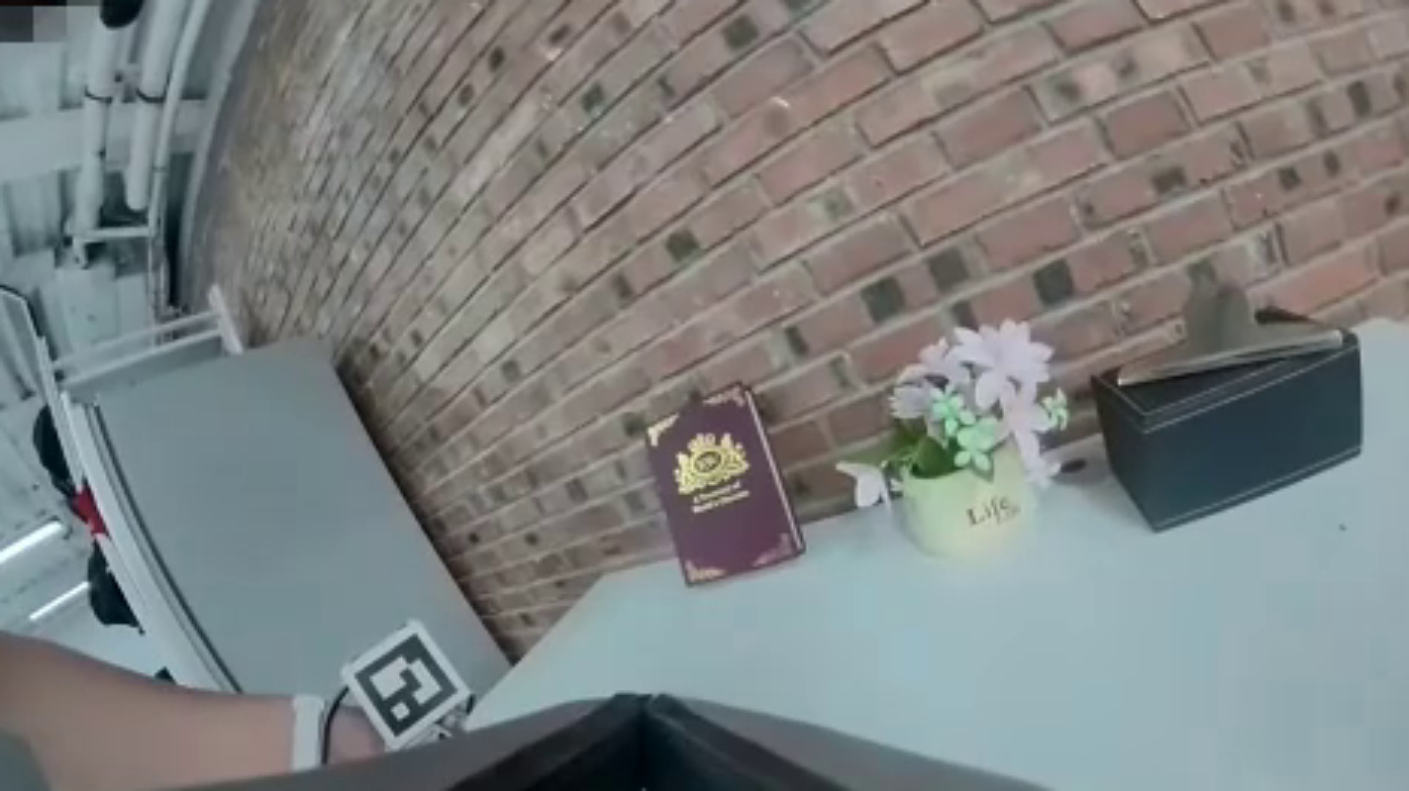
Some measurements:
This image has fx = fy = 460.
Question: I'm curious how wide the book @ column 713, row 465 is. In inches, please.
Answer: 5.8 in

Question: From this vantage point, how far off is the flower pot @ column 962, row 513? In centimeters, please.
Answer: 35.0 cm

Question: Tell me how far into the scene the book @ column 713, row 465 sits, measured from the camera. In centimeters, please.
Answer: 55.9 cm

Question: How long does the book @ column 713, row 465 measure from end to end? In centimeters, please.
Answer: 21.3 cm

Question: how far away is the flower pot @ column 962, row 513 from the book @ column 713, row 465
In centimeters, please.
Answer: 28.5 cm

